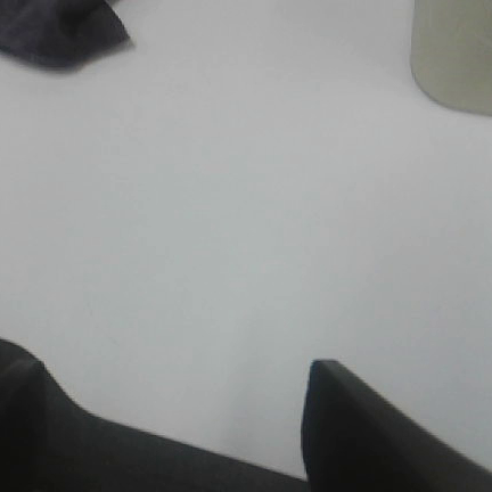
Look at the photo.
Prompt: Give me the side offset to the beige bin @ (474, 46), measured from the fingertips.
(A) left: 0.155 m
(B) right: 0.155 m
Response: B

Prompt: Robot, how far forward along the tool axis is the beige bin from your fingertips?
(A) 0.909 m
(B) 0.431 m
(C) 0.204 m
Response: C

